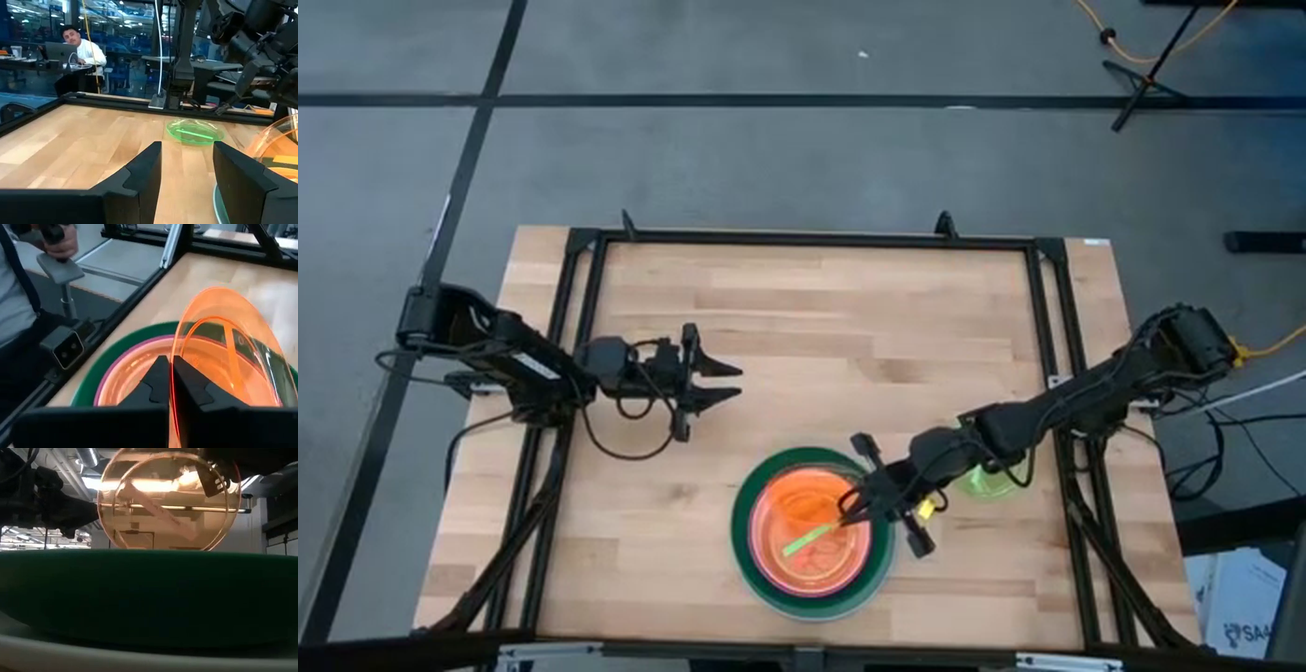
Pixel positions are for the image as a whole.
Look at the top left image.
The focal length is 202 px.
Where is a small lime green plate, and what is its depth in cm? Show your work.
Pixel: (195, 132)
Opposite edges: (166, 128), (223, 136)
Span in the image = sqrt((223 - 166)^2 + (136 - 128)^2) = 58 px
Actual span: about 15.6 cm
Depth = focal length * actual span / span in the image = 202 * 15.6 / 58 = 54.3 cm
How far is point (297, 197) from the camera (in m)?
0.05
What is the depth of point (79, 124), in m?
0.53
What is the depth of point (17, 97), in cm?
308.6
